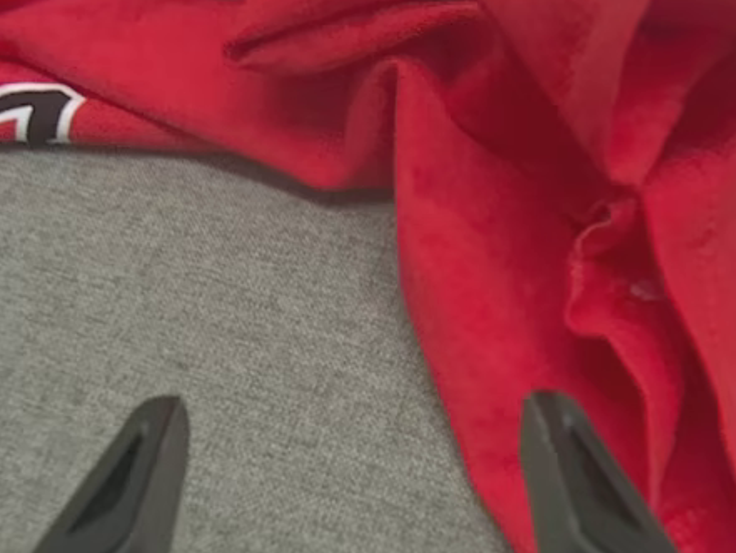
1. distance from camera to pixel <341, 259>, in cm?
16.9 centimetres, roughly.
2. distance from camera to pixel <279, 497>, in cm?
13.9 centimetres, roughly.
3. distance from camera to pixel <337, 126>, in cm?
17.1 centimetres, roughly.
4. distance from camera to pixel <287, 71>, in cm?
15.8 centimetres, roughly.
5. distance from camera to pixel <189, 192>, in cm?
17.8 centimetres, roughly.
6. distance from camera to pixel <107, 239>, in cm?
17.0 centimetres, roughly.
